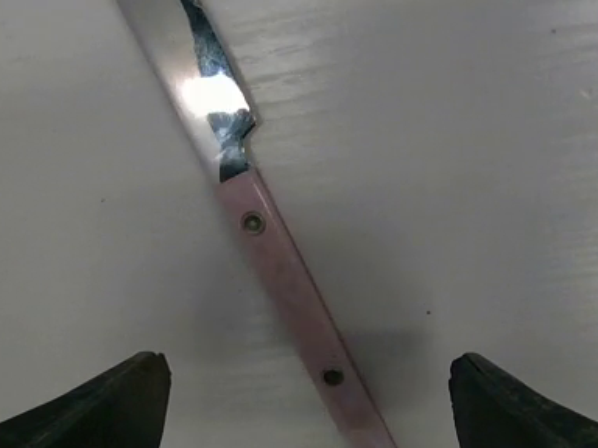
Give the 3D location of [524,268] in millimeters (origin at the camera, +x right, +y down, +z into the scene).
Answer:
(58, 11, 154)

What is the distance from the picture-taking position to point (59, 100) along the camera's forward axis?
159 millimetres

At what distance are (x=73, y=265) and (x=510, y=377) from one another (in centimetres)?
11.8

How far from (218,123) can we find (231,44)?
0.019 metres

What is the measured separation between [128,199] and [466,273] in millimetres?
90

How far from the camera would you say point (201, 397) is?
0.174 meters

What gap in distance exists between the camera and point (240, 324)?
16.7 cm

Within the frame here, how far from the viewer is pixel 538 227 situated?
0.497 feet

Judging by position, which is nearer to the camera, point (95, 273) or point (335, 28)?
point (335, 28)

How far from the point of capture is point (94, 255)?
16.8 cm

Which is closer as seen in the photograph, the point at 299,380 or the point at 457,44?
the point at 457,44

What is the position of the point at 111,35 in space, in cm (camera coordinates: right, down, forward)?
(-4.5, -4.5, 15.4)

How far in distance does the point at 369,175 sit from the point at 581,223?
5.5cm

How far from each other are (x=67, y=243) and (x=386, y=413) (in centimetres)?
10.0

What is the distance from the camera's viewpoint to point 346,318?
6.44 inches

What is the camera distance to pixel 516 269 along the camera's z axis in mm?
155

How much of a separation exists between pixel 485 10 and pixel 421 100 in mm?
24

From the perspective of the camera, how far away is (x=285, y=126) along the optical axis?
0.504 ft

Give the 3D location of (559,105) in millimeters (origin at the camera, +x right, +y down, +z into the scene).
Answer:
(62, -28, 145)

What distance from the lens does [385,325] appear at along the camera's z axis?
16.2cm

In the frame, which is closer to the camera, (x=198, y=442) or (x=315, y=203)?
(x=315, y=203)
